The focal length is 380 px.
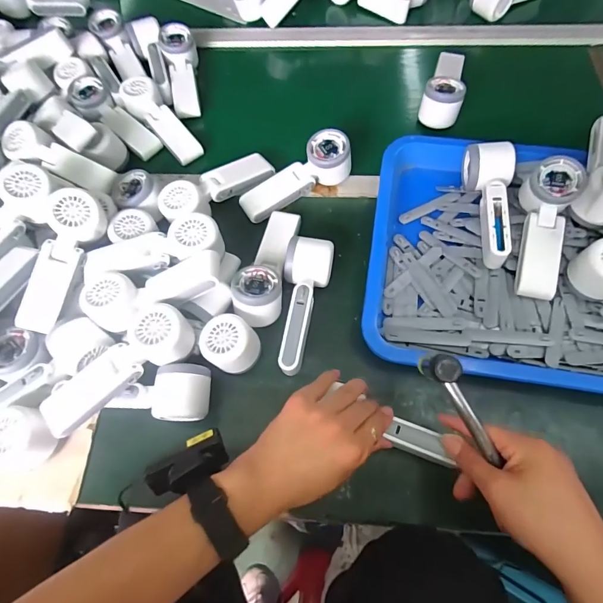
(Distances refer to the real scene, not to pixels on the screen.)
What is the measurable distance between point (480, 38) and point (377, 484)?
79.0 centimetres

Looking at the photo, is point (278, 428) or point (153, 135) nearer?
point (278, 428)

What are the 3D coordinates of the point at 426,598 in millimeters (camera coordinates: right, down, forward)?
(108, 258, 334)

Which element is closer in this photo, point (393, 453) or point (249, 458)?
point (249, 458)

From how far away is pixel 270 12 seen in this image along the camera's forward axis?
2.363 ft

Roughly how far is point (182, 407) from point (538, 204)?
483 millimetres

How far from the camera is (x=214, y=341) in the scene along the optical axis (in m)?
0.42

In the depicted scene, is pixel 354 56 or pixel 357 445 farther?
pixel 354 56

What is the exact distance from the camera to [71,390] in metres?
0.40

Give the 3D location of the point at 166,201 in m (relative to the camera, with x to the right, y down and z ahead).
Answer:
(-0.177, -0.130, 0.502)

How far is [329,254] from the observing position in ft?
1.50

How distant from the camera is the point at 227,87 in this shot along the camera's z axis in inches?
30.92

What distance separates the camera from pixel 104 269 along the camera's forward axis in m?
0.47

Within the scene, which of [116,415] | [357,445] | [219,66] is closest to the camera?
[357,445]

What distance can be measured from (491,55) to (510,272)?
0.63m

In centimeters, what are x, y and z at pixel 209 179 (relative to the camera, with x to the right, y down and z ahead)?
(-12.7, -16.7, 52.8)

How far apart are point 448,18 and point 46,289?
89.5cm

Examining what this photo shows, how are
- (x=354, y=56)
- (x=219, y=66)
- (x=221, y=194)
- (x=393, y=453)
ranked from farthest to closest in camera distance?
(x=354, y=56) → (x=219, y=66) → (x=221, y=194) → (x=393, y=453)

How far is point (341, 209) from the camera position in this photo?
21.59 inches

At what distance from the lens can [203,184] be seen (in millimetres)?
521

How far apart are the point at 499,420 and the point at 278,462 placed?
0.842ft

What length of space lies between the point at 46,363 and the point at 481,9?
0.92 meters

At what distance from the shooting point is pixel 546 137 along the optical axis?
859 mm
